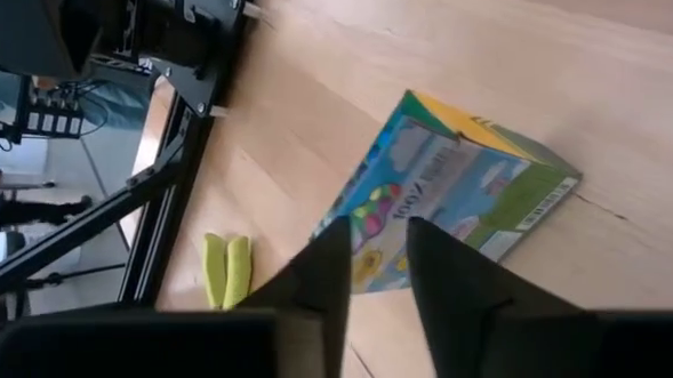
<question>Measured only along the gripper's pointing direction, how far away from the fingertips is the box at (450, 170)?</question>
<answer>0.3 in</answer>
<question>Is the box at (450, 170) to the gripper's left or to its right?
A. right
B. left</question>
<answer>A</answer>
